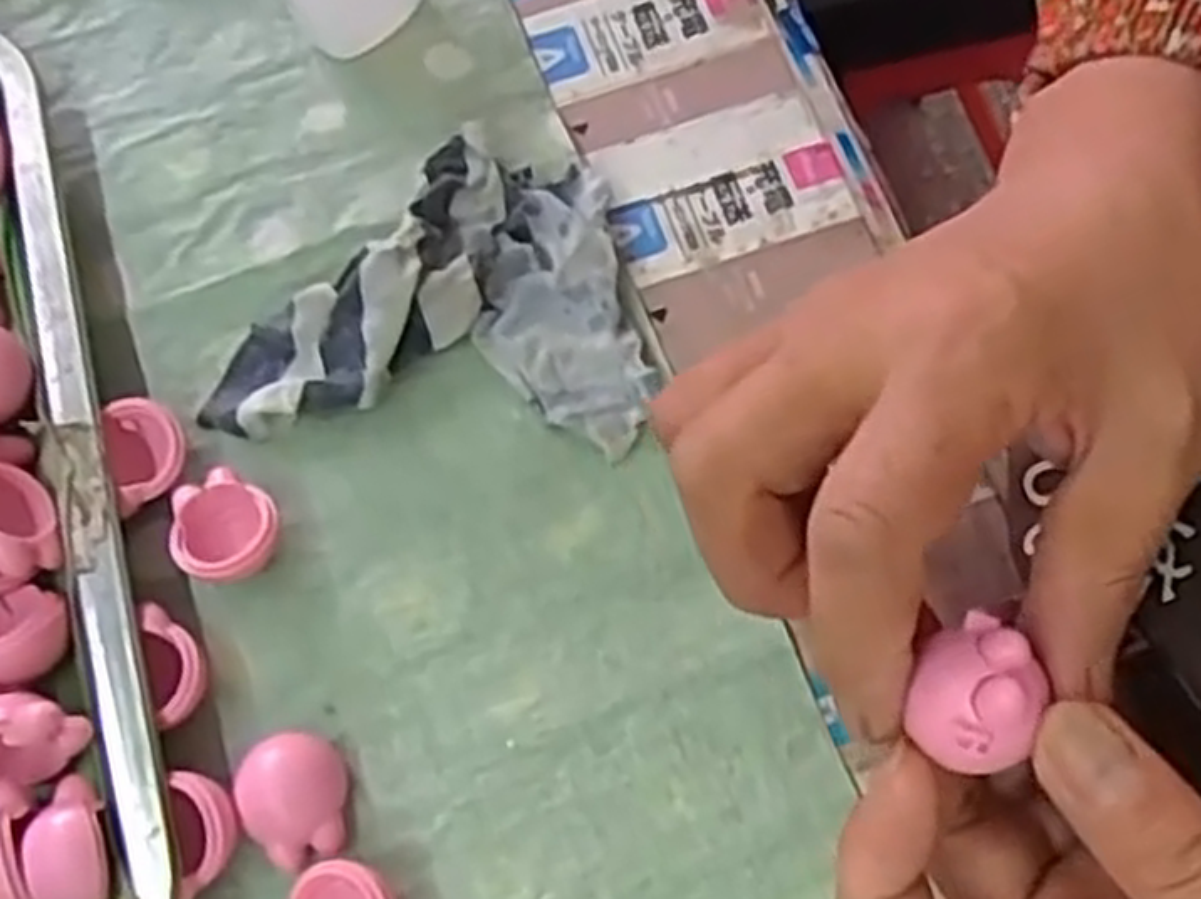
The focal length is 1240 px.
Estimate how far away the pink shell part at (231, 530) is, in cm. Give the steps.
Endpoints: (223, 465), (223, 581)
Physical span ≈ 3.2 cm
Apparent span = 581 − 465 = 116 px
Distance = focal length × physical span ÷ apparent span = 1240 × 3.2 ÷ 116 = 34.2 cm
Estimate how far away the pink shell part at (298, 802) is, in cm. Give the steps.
Endpoints: (291, 731), (291, 873)
Physical span ≈ 3.7 cm
Apparent span = 873 − 731 = 142 px
Distance = focal length × physical span ÷ apparent span = 1240 × 3.7 ÷ 142 = 32.3 cm
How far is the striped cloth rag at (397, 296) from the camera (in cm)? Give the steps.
Endpoints: (212, 390), (655, 390)
Physical span ≈ 13.0 cm
Apparent span = 655 − 212 = 443 px
Distance = focal length × physical span ÷ apparent span = 1240 × 13.0 ÷ 443 = 36.4 cm
